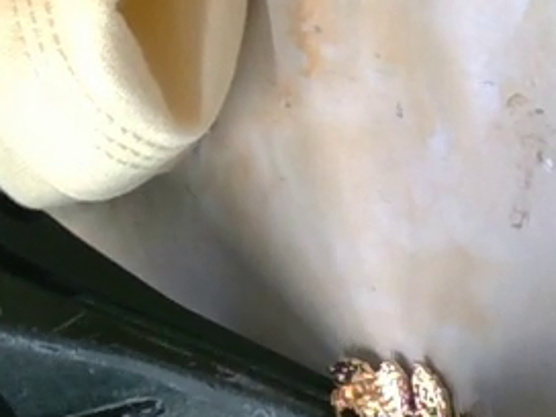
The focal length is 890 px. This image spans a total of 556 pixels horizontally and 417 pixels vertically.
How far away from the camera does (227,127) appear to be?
183 millimetres

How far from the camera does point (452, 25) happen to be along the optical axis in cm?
12.3

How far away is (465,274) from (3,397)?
0.321 feet

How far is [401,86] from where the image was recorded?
0.444 ft

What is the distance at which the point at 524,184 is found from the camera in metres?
0.120

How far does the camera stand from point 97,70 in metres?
0.139

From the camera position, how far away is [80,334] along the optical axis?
0.166 metres

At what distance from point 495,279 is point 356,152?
34 mm

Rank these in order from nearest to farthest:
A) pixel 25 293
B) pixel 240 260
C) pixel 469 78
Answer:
1. pixel 469 78
2. pixel 25 293
3. pixel 240 260

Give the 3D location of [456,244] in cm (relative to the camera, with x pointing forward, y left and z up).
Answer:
(13.5, -2.8, -0.5)

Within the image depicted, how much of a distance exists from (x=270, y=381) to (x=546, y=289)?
6.4 cm

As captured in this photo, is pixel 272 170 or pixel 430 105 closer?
pixel 430 105

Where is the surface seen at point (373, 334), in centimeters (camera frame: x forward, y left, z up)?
(16.2, -1.8, -2.3)

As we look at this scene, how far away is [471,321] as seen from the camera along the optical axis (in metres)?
0.138

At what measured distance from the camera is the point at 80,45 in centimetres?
13.9

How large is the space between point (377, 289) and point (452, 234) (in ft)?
0.083

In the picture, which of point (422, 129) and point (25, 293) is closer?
point (422, 129)

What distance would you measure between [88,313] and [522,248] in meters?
0.085

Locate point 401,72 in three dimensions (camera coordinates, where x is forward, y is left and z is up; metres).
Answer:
(0.134, -0.019, 0.020)

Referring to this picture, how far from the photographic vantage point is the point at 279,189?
175 millimetres

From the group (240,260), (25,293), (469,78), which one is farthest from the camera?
(240,260)

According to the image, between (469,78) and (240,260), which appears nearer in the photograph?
(469,78)

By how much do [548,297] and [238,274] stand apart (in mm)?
91
